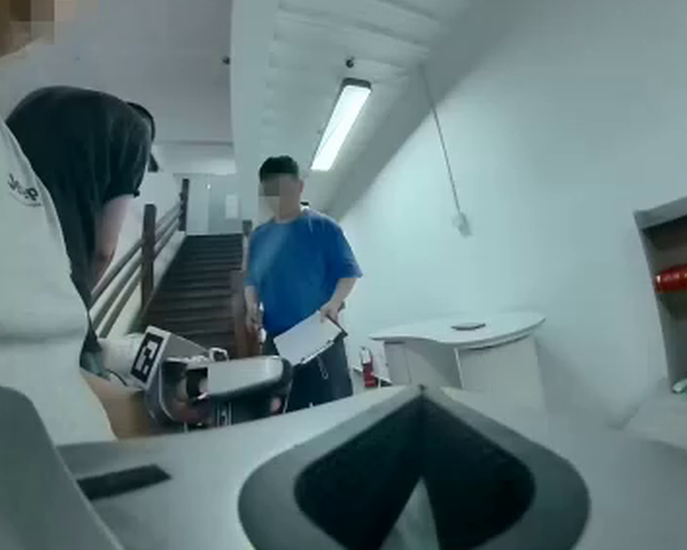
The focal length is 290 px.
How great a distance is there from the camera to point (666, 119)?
471 mm

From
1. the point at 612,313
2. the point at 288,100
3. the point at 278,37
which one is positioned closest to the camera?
the point at 612,313

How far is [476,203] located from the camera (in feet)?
4.735

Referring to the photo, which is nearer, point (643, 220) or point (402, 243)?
point (643, 220)

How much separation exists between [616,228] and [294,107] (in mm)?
2315

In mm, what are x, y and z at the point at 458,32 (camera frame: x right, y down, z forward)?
(609, -1454, 1299)

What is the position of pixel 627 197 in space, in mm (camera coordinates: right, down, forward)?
(955, -242, 672)

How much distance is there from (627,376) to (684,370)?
23.6 centimetres

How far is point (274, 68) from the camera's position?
5.712 ft

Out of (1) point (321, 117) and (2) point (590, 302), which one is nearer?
(2) point (590, 302)

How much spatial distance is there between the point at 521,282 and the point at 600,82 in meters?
0.952

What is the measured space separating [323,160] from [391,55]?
1033mm

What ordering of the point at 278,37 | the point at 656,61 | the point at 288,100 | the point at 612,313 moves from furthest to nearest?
the point at 288,100 → the point at 278,37 → the point at 612,313 → the point at 656,61

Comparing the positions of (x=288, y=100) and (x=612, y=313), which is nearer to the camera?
(x=612, y=313)

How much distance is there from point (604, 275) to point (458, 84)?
132.6 centimetres

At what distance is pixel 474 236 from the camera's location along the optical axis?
1.496 metres

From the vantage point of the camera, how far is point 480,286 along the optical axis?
1.511 metres

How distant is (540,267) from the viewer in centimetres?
110.1

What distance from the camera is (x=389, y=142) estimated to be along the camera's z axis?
7.663 feet

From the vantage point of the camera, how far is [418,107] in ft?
6.034

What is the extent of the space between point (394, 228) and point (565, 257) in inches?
61.43

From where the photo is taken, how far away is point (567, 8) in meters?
0.658

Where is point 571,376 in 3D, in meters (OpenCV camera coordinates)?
(0.945, 0.484, 1.009)
